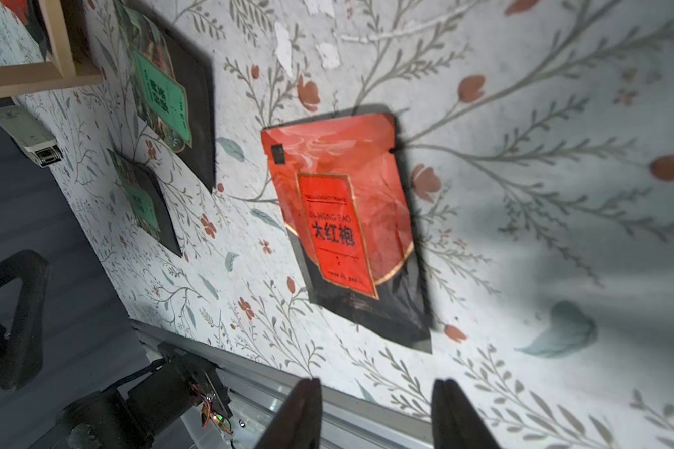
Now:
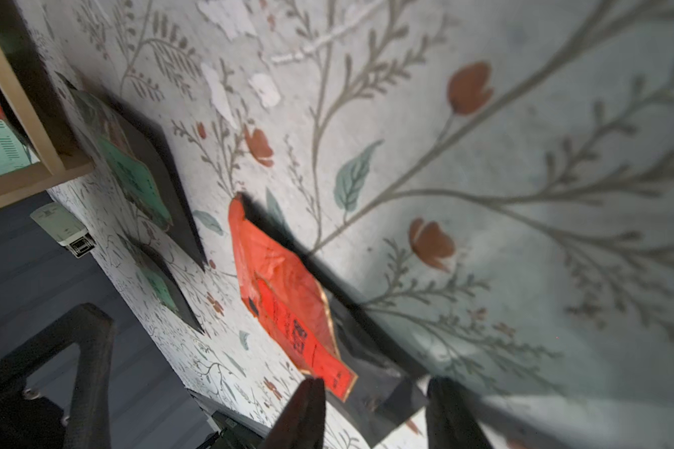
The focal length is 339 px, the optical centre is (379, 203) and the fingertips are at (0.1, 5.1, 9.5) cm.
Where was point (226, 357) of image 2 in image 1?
[201, 280]
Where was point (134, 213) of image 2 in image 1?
[140, 131]
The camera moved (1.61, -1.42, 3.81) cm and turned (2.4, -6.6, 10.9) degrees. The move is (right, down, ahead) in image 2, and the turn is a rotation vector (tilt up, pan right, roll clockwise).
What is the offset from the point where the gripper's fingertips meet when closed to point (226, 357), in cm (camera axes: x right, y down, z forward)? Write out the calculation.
Same point in image 1: (201, 280)
Lens distortion: small, but non-square pixels can throw off triangulation
Depth ≈ 26.6 cm
Right of the camera ≈ -12.0 cm
Down from the camera ≈ 11.3 cm
From the fingertips = (right, down, depth) - fingertips = (-12.0, 11.3, 26.6) - (0.1, 5.1, 9.5) = (-12.1, 6.2, 17.1) cm
Is that point where the fingertips would close? no
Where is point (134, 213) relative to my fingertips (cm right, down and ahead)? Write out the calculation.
Same point in image 1: (140, 131)
Lens distortion: small
Without the rotation = (140, 131) rotated by (-2.4, 6.6, -10.9) degrees = (188, 189)
Shift in x = 188 - 134 = 54 px
Pixels from centre = 188 - 379 = -191 px
Depth = (focal length · move right - pixels from centre · move ahead) / shift = (339 · 1.61 - (-191) · 3.81) / 54 = (545.79 - (-727.71)) / 54 = 1273.5 / 54 = 23.6 cm
Right of the camera = (x - centre x) · depth / focal length = (134 - 379) · 23.6 / 339 = -17.1 cm
Down from the camera = (y - centre y) · depth / focal length = (213 - 203) · 23.6 / 339 = 0.7 cm
From the fingertips = (right, down, depth) - fingertips = (-17.1, 0.7, 23.6) - (0.1, 5.1, 9.5) = (-17.2, -4.4, 14.1) cm
Is that point where the fingertips would close? no
